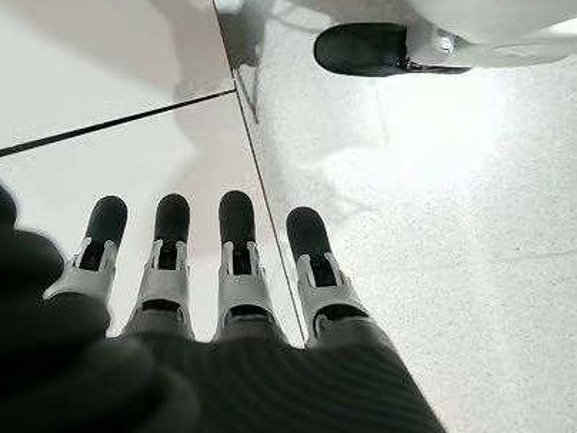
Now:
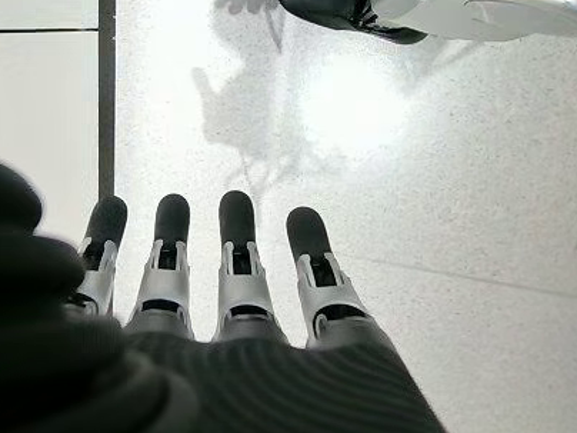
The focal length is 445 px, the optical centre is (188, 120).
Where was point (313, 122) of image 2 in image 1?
[485, 114]
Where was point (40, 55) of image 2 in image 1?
[205, 122]
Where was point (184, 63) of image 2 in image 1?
[318, 98]
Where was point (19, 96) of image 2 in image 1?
[204, 166]
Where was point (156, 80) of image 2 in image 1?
[293, 125]
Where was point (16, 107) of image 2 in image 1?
[205, 178]
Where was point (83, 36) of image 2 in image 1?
[223, 99]
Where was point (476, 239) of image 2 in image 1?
out of view
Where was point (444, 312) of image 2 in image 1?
out of view
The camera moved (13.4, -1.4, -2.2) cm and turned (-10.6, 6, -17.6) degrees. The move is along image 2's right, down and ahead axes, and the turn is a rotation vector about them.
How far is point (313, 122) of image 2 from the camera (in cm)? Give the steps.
Match in image 1: (485, 114)
Lens distortion: too large to triangulate
Depth by eye ≈ 61.6 cm
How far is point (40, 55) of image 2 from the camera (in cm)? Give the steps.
Match in image 1: (205, 122)
Lens distortion: small
Without the rotation = (205, 122) rotated by (10.6, -6, 17.6) degrees = (170, 38)
Disparity in x = 170 - 40 = 130 px
Pixels from centre = 170 - 188 = -18 px
Depth = (focal length * move right - pixels from centre * move ahead) / disparity = (445 * 13.4 - (-18) * (-2.2)) / 130 = (5963 - 39.6) / 130 = 5923.4 / 130 = 45.6 cm
